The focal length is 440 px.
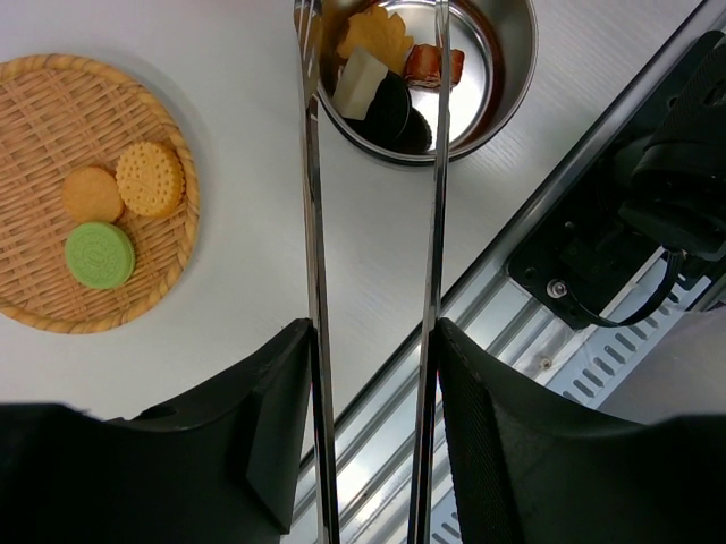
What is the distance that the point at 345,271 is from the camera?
0.30 metres

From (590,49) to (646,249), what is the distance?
0.443 ft

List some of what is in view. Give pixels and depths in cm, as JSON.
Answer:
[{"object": "orange cookie", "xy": [93, 193], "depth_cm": 28.6}, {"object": "green cookie", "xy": [100, 253], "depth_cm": 28.4}, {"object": "yellow cookie", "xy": [151, 178], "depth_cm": 27.2}, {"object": "steel lunch box", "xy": [511, 68], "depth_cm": 26.1}, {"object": "woven mat", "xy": [45, 306], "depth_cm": 29.5}, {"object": "aluminium rail", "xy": [533, 329], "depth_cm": 30.4}]

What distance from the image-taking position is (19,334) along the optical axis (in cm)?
31.5

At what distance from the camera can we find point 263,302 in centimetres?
30.8

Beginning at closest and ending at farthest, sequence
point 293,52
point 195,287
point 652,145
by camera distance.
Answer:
point 652,145, point 293,52, point 195,287

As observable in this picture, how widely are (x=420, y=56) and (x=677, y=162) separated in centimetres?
15.6

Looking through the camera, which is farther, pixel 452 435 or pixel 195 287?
pixel 195 287

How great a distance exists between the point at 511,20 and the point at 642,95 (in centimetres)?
10.9

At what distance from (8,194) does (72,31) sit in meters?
0.12

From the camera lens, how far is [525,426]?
62 millimetres

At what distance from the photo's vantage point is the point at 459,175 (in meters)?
0.29

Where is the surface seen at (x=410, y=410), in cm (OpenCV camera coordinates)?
(2.9, 9.8, 31.4)

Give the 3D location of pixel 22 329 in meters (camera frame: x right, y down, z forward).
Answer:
(-0.249, 0.041, 0.315)

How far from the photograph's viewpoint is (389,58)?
26.6 centimetres

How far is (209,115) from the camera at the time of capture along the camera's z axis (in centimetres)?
29.4

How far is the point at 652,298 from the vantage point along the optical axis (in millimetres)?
280

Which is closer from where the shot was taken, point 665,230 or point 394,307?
point 665,230
